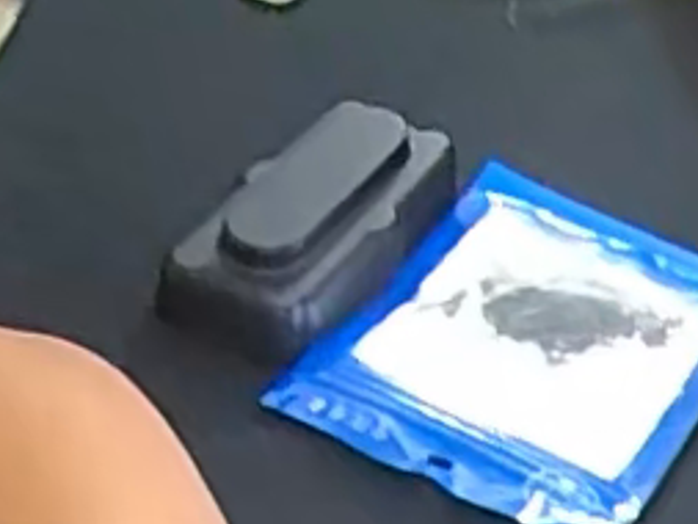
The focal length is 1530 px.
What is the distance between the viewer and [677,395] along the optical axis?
428 millimetres

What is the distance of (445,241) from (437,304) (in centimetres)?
3.2

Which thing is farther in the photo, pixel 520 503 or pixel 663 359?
pixel 663 359

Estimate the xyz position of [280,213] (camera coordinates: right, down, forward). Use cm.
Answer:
(-1.9, -1.4, 43.2)

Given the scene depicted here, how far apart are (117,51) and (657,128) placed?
259 millimetres

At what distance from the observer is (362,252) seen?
0.45 meters

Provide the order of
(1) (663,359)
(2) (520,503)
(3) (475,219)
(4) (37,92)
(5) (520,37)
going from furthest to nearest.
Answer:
(4) (37,92) → (5) (520,37) → (3) (475,219) → (1) (663,359) → (2) (520,503)

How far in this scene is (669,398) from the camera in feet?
1.41

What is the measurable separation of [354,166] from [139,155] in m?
0.36

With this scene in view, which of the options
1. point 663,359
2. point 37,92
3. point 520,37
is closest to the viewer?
point 663,359

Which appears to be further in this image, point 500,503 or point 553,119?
point 553,119

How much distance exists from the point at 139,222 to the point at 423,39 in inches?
9.81

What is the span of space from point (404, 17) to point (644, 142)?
118mm

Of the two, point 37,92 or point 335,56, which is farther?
point 37,92

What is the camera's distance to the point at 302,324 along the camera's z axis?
43.2 centimetres

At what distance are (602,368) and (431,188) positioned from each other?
0.09m

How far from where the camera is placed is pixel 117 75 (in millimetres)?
743

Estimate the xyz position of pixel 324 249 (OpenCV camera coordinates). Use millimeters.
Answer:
(-7, -3, 431)

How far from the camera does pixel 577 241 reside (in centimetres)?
48.1

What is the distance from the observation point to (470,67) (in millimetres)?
619

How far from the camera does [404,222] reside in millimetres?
466

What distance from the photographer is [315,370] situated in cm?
41.3

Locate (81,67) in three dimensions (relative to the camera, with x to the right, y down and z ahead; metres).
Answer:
(-0.133, -0.096, 0.757)
